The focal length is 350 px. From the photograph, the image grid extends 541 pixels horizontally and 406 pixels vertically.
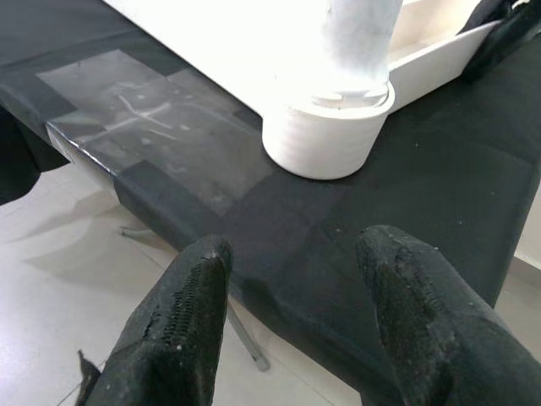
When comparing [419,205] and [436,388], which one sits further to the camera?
[419,205]

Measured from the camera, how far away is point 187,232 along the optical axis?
0.17m

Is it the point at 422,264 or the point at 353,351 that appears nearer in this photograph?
the point at 422,264

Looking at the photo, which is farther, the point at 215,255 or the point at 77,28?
the point at 77,28

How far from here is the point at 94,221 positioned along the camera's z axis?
3.282 ft

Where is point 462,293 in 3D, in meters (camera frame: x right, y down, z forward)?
(0.036, 0.018, 0.065)

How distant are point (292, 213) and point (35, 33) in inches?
10.38

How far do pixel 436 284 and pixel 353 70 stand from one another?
0.11m

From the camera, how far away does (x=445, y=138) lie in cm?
24.7

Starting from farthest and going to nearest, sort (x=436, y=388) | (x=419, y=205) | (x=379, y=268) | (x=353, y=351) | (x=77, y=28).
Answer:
(x=77, y=28) > (x=419, y=205) > (x=353, y=351) > (x=379, y=268) > (x=436, y=388)

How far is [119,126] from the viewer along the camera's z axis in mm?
215

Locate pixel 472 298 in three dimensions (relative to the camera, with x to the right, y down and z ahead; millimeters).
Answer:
(37, 18, 65)

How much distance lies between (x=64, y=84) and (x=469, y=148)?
28.5 cm

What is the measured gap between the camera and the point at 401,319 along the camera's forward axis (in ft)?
0.23

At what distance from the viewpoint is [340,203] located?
186mm

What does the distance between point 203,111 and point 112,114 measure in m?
0.06

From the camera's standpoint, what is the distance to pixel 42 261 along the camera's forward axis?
90.0cm

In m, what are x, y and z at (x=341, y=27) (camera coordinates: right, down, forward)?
(0.028, -0.072, 0.143)

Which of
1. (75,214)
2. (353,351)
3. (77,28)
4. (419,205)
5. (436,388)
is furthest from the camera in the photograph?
(75,214)

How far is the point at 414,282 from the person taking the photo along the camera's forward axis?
0.07 m

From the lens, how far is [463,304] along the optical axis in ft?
0.21

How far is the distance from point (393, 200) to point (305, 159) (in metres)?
0.05

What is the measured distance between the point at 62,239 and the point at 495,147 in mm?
1033
